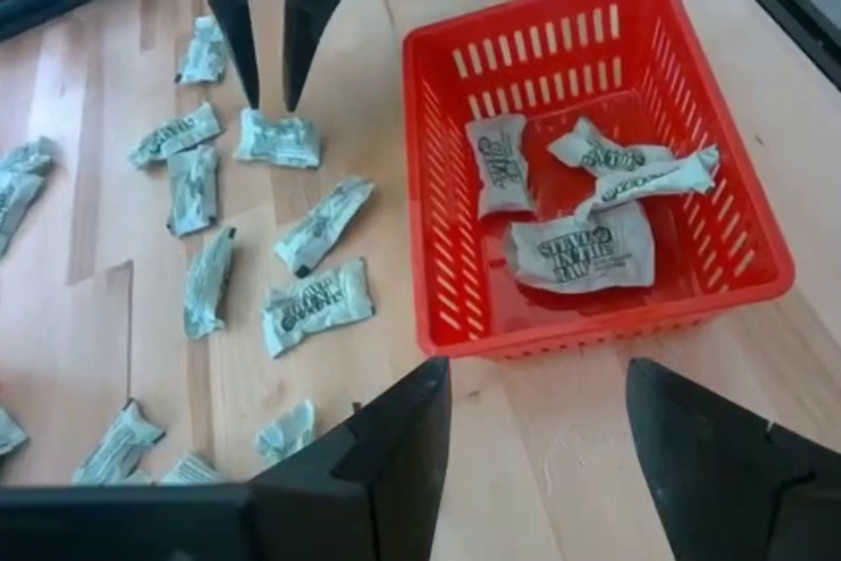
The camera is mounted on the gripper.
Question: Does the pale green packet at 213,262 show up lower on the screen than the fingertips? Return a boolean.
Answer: false

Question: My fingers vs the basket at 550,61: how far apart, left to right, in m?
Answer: 0.015 right

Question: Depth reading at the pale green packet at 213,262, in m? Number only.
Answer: 0.254

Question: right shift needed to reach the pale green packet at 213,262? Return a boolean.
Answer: false

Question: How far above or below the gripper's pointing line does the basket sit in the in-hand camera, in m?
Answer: 0.074 up

